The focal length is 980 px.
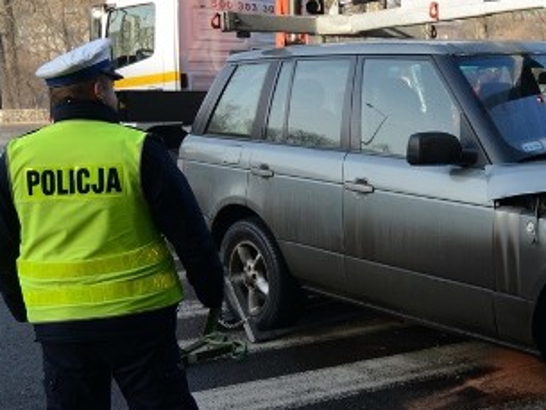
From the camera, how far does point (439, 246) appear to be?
501 centimetres

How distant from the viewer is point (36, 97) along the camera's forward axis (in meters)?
56.2

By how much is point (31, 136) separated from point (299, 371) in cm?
279

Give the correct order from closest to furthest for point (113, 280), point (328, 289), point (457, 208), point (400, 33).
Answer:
point (113, 280), point (457, 208), point (328, 289), point (400, 33)

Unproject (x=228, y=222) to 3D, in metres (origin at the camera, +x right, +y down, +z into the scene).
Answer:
(-0.29, 0.13, 6.96)

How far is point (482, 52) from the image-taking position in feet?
17.4

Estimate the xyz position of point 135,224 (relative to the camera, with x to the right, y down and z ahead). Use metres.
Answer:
(-0.45, 0.07, 3.41)

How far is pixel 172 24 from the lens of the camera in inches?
629

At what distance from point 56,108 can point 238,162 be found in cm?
320

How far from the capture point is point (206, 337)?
6.02 metres

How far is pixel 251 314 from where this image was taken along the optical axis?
6767 millimetres

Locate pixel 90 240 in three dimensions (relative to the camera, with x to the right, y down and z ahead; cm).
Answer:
(-59, 12, 339)

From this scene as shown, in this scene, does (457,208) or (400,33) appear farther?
(400,33)

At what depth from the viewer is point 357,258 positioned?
222 inches

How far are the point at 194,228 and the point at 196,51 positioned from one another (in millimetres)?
12938

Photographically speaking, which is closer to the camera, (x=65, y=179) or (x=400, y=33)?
(x=65, y=179)

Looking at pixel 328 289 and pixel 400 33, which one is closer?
pixel 328 289

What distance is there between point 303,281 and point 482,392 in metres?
1.50

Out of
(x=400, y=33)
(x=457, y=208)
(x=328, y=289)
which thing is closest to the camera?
(x=457, y=208)

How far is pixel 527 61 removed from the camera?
5.35 metres

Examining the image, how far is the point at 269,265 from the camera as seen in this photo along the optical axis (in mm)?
6477

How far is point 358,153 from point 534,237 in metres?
1.50

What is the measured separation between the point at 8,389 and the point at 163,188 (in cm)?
291
